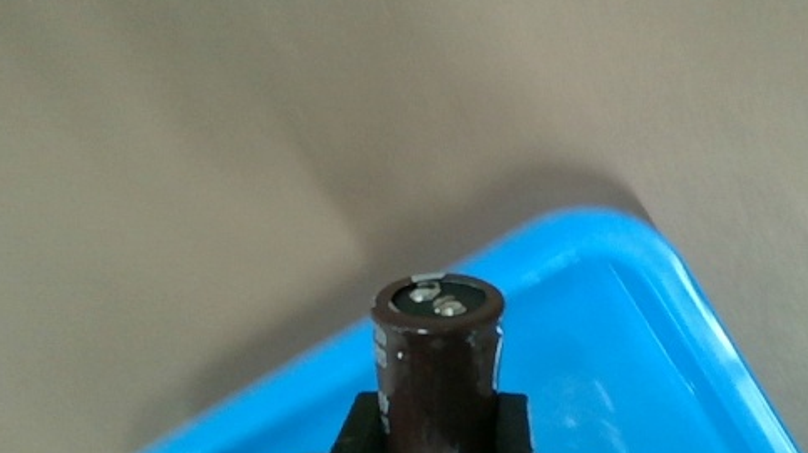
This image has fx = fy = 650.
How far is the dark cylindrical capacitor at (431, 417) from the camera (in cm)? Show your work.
Real span ≈ 2.5 cm
Edge pixels: (383, 417), (494, 417)
Apparent span = 494 − 383 = 111 px
Distance = focal length × real span / apparent span = 650 × 2.5 / 111 = 14.6 cm
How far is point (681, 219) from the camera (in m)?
0.24
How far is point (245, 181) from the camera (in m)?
0.26
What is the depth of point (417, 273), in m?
0.26
